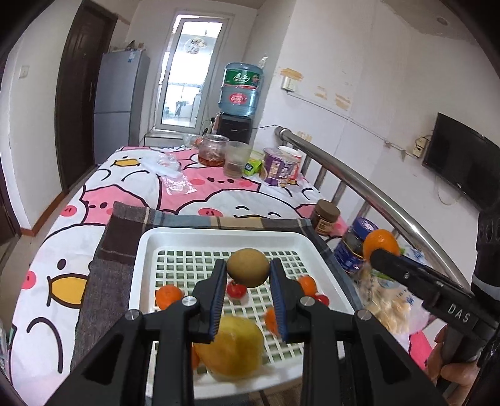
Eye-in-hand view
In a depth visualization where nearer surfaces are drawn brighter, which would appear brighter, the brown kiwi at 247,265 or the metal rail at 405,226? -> the brown kiwi
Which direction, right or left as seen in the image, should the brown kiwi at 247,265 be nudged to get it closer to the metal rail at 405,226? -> right
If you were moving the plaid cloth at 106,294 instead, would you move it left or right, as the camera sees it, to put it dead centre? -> right
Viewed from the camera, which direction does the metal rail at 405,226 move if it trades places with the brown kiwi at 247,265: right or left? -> left
